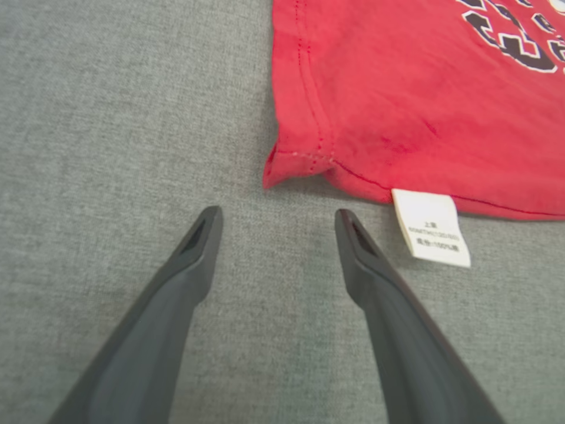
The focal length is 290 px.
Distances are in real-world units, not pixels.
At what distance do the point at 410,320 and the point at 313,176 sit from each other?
65mm

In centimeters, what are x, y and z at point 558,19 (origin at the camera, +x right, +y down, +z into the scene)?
(28.9, -20.2, 28.9)

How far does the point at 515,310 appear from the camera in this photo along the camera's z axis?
132 millimetres

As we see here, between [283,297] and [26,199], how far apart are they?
0.087m

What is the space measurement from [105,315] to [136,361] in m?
0.033

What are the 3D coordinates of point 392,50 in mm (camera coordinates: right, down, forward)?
(57, -84, 148)

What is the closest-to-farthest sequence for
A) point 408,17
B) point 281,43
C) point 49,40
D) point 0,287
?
point 0,287 → point 49,40 → point 281,43 → point 408,17

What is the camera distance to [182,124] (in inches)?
4.12

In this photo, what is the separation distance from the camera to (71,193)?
8.6 cm

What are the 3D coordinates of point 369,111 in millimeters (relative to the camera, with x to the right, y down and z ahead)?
(37, -43, 124)

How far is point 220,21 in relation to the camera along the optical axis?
0.126 metres

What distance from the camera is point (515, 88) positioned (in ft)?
0.591

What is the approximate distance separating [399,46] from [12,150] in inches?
6.88

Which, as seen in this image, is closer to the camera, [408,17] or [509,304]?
[509,304]

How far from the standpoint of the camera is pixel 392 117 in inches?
5.00

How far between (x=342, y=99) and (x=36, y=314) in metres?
0.131

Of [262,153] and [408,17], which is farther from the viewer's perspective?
[408,17]

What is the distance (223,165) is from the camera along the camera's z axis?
0.346 feet

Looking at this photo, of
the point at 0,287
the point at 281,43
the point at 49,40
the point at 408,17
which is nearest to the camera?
the point at 0,287

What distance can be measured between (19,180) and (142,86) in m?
0.052

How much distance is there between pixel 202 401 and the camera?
0.084 m

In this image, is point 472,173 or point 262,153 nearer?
point 262,153

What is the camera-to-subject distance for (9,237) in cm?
7.8
